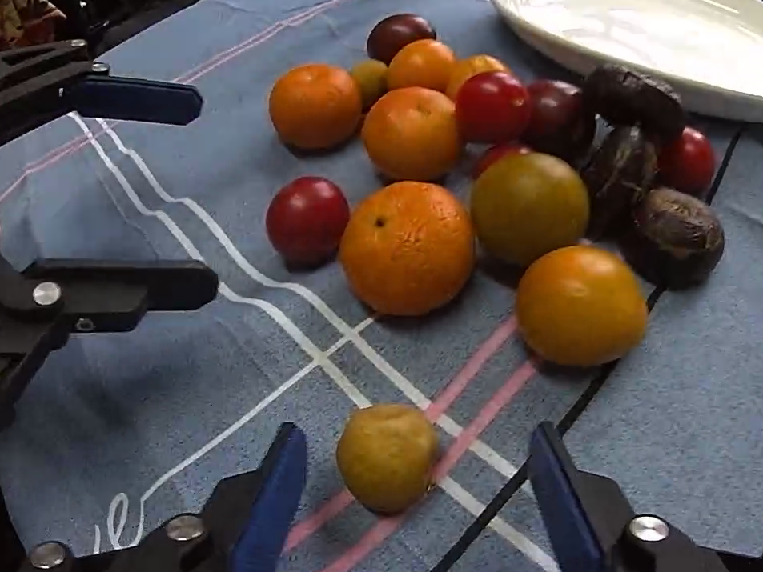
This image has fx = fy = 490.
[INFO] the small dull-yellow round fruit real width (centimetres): 2.5
